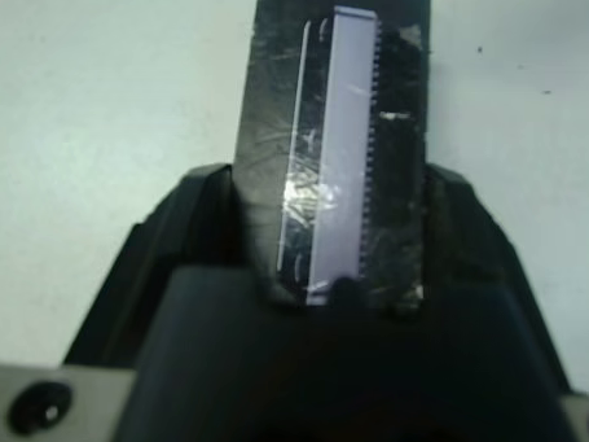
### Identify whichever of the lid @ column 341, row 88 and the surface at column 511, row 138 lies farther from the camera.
the surface at column 511, row 138

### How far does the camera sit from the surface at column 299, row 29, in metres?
0.104m

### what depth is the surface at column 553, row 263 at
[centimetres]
12.5cm

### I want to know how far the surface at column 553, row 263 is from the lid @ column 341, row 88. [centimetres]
9.4cm

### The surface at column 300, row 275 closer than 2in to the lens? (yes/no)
no

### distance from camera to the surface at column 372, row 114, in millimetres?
97mm

